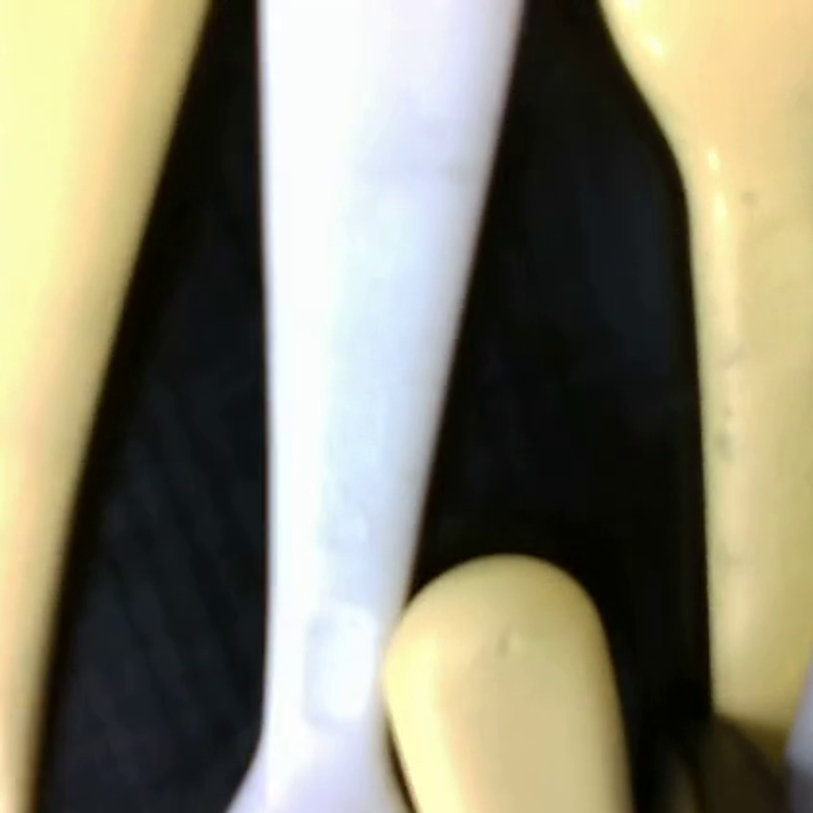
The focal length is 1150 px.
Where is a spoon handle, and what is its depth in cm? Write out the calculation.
Location: (781, 457)
Edge pixels: (764, 175), (793, 714)
Span in pixels = √((793 − 764)² + (714 − 175)²) = 540 px
True span ≈ 5.2 cm
Distance from the camera = focal length × true span ÷ span in pixels = 1150 × 5.2 ÷ 540 = 11.1 cm
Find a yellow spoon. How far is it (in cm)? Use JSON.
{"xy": [49, 95], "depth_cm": 10.0}
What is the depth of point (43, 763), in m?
0.124
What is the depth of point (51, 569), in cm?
11.6
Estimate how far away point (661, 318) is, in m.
0.106
